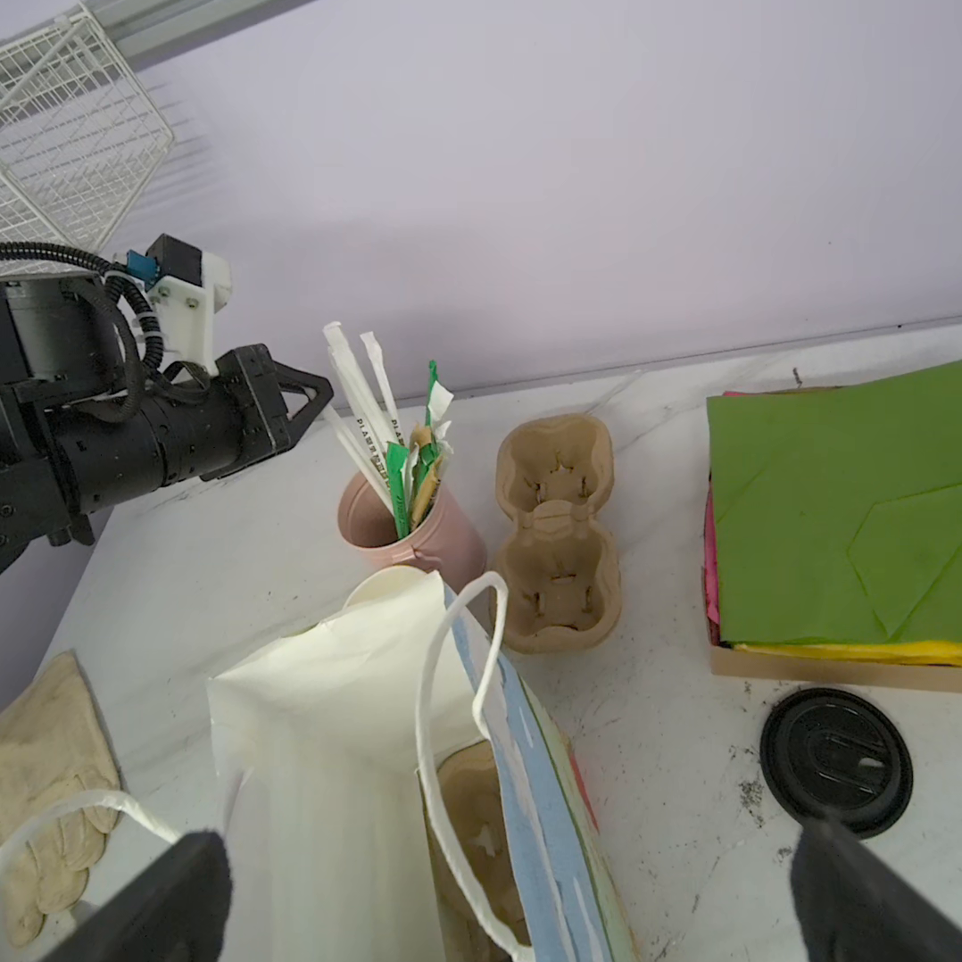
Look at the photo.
Were this image turned on its side counterclockwise, would the black lid located at (832, 751) be shown above or below the pink cup located at (445, 547)? above
To hold on to the black lid located at (832, 751) for as long as possible while panning, which way should the camera go, right or left? right
If detections are sorted by top-left-origin y in ascending order, which comes first, the black lid located at (832, 751) or the pink cup located at (445, 547)? the pink cup
